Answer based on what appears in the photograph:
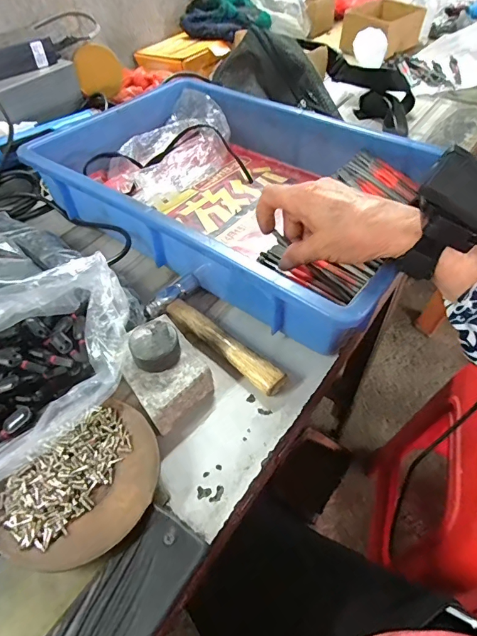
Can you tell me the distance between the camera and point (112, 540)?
0.251 metres

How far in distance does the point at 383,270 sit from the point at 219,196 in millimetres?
279

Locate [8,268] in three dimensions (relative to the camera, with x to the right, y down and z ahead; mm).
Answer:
(-218, -47, 382)

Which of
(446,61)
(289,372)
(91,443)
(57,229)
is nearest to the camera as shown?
(91,443)

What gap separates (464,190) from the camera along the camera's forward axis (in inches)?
9.81

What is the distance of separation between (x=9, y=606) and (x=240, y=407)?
0.193 metres

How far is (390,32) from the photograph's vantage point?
82.8cm

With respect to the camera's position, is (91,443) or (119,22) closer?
(91,443)

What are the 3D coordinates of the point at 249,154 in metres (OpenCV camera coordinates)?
(0.016, -0.242, 0.596)

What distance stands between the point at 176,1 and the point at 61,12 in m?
0.270

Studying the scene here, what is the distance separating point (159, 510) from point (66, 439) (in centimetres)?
8.6

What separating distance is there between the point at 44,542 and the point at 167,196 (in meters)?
0.399

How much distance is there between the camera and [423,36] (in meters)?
0.931

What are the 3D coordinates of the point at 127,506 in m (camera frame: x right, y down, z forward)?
(-0.073, 0.125, 0.267)

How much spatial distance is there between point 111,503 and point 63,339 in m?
0.138

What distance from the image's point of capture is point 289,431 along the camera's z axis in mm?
318

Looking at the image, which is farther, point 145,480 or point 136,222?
point 136,222

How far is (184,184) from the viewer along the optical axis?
20.95 inches

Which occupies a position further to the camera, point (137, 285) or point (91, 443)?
point (137, 285)

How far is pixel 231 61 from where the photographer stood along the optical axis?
2.046ft

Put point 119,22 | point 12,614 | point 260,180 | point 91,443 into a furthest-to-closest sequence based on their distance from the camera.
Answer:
1. point 119,22
2. point 260,180
3. point 91,443
4. point 12,614

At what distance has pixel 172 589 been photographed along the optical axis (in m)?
0.243

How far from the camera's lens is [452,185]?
25.0cm
